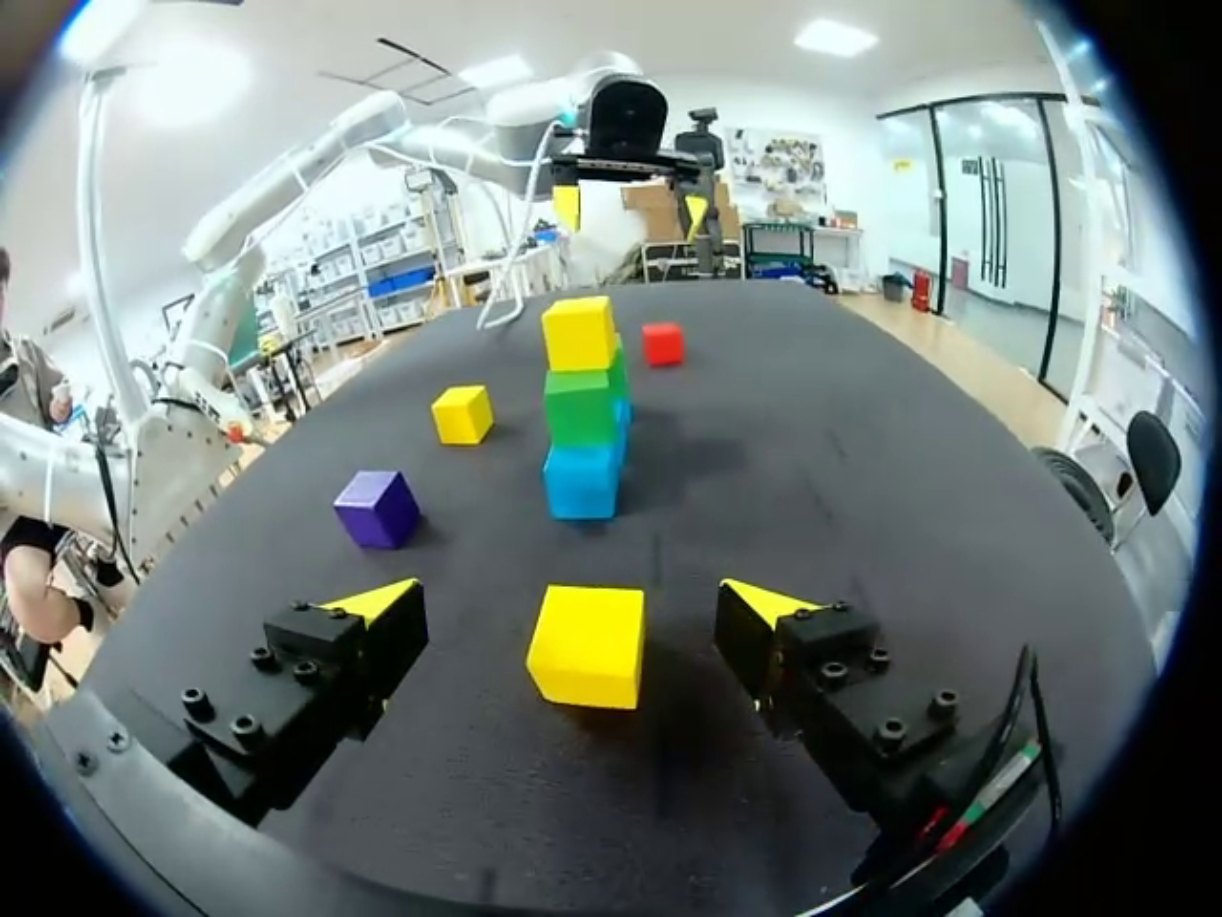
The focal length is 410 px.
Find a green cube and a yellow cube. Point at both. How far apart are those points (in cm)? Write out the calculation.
Green cube: pixel (579, 400), depth ≈ 17.8 cm
Yellow cube: pixel (587, 644), depth ≈ 10.2 cm
Gap across the image ≈ 7.5 cm
Depth gap = 17.8 - 10.2 = 7.6 cm
Distance = √(gap across the image² + depth gap²) = √(7.5² + 7.6²) = 10.7 cm
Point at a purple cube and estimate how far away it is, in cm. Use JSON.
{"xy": [379, 511], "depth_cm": 17.5}
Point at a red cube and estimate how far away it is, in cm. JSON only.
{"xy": [663, 335], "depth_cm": 33.0}
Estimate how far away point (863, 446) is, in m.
0.201
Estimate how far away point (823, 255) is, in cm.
361.0
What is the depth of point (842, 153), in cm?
291.8
